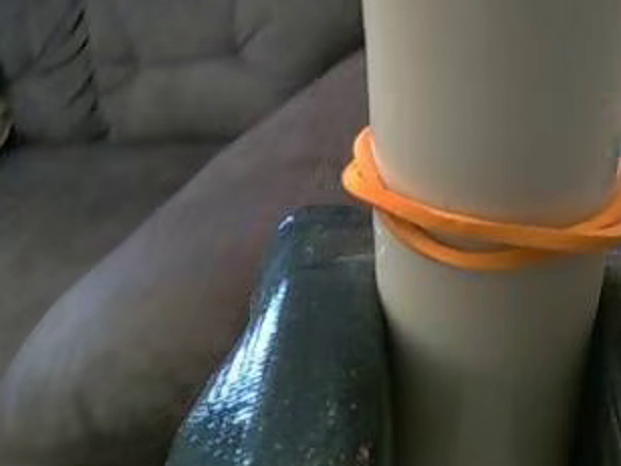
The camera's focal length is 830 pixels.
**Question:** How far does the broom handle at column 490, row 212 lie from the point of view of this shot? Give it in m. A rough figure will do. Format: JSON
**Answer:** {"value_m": 0.06}

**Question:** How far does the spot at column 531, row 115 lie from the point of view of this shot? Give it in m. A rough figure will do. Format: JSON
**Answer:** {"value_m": 0.06}

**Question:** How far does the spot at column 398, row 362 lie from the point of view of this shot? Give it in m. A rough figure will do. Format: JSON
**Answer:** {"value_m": 0.08}

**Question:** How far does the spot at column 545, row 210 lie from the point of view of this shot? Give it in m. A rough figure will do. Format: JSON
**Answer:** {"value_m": 0.06}

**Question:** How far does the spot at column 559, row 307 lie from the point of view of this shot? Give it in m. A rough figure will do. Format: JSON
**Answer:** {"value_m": 0.07}

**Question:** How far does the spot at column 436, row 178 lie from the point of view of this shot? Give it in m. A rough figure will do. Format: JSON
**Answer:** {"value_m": 0.06}

